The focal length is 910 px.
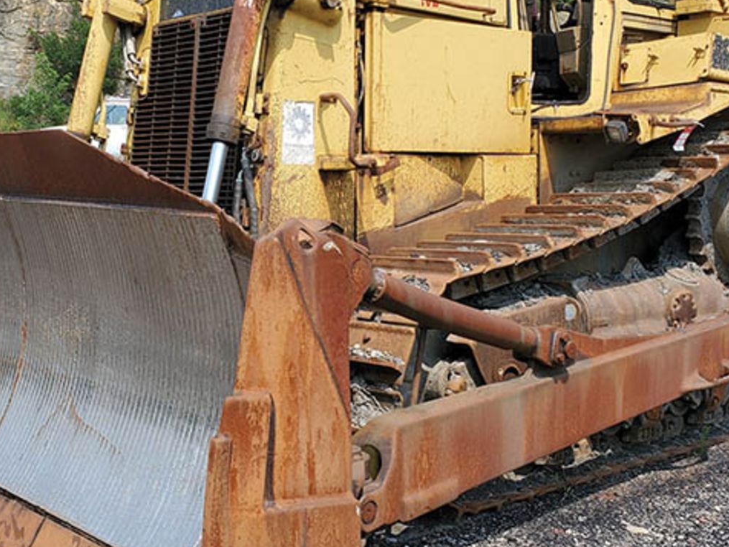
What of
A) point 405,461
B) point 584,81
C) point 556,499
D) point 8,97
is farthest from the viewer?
point 8,97

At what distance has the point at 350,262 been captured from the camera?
241 cm

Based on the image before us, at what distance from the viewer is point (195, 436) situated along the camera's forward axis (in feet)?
8.81

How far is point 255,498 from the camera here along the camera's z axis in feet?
7.22

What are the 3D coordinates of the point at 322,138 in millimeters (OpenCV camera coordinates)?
(-187, -602, 4032)

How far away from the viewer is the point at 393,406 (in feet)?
10.7

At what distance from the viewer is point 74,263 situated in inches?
120

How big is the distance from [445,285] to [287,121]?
1.15 metres

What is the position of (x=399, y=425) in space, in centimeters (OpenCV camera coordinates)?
(10, 44, 275)

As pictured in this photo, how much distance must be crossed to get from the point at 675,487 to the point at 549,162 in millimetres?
1667

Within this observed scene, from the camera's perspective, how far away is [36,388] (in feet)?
10.5

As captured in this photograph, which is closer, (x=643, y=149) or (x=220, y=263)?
(x=220, y=263)

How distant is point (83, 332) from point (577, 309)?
2.10 m

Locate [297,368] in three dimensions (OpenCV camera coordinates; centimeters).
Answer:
(-17, 24, 232)

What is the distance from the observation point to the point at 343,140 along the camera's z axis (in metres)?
4.04

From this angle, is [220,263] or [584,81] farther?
[584,81]

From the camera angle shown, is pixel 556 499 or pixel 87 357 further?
pixel 556 499

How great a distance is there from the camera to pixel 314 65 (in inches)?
156

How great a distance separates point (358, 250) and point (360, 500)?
2.24 feet

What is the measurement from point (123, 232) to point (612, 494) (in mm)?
2338

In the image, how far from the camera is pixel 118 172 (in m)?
2.57

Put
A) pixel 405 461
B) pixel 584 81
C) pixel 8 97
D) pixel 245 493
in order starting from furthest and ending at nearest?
pixel 8 97 > pixel 584 81 > pixel 405 461 > pixel 245 493

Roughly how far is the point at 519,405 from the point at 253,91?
5.54ft
